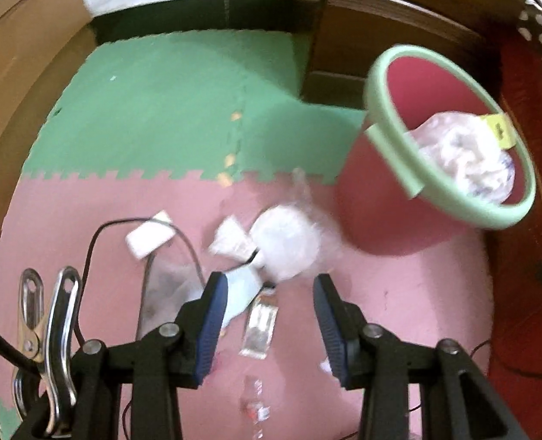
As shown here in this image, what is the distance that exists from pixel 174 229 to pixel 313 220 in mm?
223

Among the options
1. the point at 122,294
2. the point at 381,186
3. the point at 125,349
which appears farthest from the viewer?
the point at 122,294

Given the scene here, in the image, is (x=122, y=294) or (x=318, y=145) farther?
(x=318, y=145)

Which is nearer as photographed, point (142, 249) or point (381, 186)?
point (381, 186)

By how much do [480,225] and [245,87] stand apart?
1.801ft

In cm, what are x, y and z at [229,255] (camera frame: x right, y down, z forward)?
(-6.5, 5.7, 41.2)

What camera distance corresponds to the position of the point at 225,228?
375 mm

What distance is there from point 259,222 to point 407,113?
0.299m

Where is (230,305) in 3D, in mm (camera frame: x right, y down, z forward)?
(-58, 124, 367)

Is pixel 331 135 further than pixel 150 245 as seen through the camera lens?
Yes

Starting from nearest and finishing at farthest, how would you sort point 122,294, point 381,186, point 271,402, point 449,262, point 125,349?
point 125,349
point 381,186
point 271,402
point 122,294
point 449,262

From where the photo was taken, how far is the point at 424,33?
0.339 metres

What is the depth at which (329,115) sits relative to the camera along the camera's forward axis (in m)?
0.541

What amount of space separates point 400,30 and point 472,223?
1.237ft

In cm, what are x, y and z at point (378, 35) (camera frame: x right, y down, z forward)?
(19.7, -33.2, 36.4)

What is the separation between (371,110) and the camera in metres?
0.235

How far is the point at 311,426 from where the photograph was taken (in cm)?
31.9

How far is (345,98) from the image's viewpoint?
0.528m

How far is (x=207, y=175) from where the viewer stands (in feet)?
1.524

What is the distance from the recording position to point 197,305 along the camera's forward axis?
0.095 meters

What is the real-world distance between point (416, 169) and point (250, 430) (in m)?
0.413

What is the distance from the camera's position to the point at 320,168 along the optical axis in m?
0.486

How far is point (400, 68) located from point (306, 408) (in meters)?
0.505
